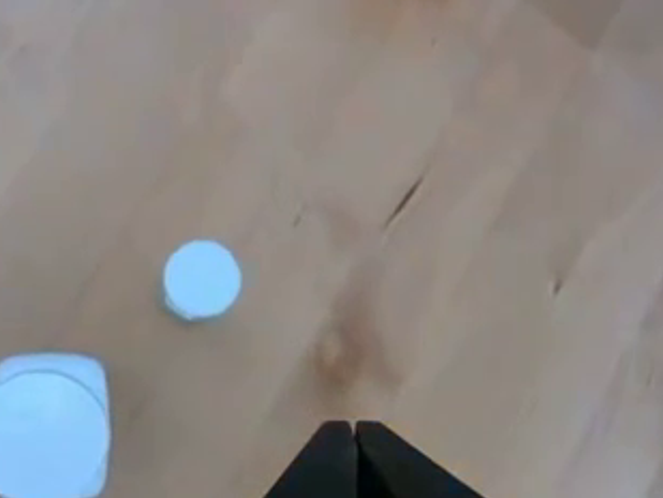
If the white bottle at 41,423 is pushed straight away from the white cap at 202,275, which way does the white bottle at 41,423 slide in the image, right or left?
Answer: left
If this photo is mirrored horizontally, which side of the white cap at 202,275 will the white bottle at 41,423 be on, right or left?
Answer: right
